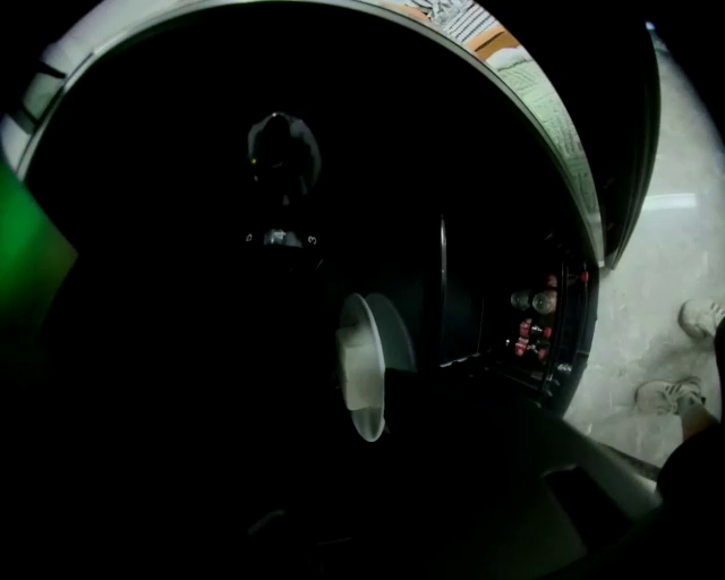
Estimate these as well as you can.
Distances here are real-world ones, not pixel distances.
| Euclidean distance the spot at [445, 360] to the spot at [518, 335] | 26 cm |
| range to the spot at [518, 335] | 41 cm |
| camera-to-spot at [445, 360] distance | 42 cm |
